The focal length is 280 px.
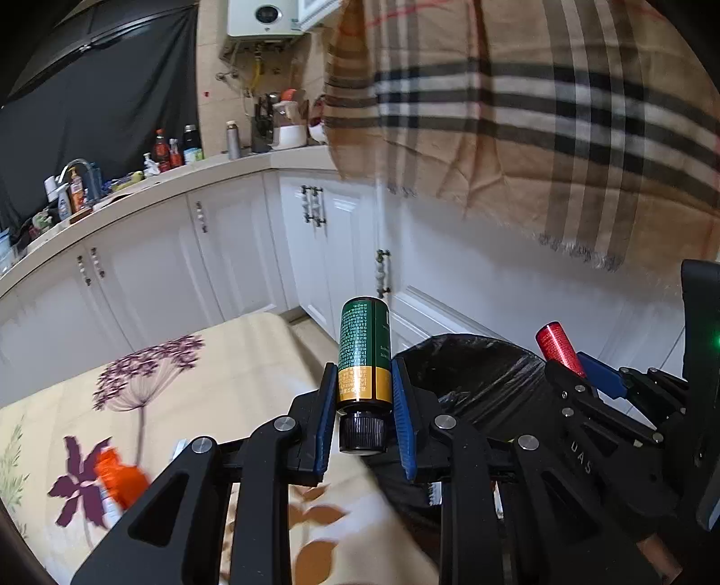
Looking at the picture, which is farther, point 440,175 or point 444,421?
point 440,175

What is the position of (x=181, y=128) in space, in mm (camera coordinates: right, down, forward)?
(-962, -916, 998)

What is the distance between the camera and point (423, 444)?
0.234ft

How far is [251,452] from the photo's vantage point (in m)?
0.062

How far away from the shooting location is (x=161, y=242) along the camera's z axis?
2.502ft

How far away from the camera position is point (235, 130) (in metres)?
1.076

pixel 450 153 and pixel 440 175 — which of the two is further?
pixel 440 175

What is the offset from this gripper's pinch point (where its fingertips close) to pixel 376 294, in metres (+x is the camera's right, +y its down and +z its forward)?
(0.033, -0.053, 0.551)

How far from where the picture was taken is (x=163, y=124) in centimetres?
92.1

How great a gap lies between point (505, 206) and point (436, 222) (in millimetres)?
177

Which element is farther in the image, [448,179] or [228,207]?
[228,207]

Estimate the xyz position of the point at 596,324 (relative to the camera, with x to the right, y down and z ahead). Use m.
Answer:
(0.309, 0.030, 0.269)

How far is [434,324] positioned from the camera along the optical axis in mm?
548

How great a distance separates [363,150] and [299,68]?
119.0 centimetres

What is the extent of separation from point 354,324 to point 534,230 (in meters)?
0.257

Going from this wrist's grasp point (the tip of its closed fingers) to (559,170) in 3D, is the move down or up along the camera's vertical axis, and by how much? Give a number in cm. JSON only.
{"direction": "up", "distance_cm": 17.0}

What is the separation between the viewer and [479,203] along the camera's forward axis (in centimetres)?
29.6

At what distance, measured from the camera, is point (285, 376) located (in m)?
0.233

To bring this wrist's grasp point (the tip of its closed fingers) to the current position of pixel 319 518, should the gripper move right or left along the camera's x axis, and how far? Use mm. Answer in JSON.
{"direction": "left", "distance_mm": 27}

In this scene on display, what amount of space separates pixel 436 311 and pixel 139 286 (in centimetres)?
99.3

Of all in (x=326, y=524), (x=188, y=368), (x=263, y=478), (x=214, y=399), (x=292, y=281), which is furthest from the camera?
(x=292, y=281)

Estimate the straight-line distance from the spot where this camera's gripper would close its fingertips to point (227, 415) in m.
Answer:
0.144

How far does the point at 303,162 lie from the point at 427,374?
63.7cm

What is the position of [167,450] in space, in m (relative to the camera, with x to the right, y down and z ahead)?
(-0.163, 0.123, 0.161)

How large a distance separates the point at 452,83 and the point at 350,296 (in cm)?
63.3

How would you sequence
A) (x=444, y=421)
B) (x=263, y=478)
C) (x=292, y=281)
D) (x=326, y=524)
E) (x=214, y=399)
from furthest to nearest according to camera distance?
(x=292, y=281), (x=214, y=399), (x=326, y=524), (x=444, y=421), (x=263, y=478)

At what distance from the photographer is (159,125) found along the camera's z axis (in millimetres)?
907
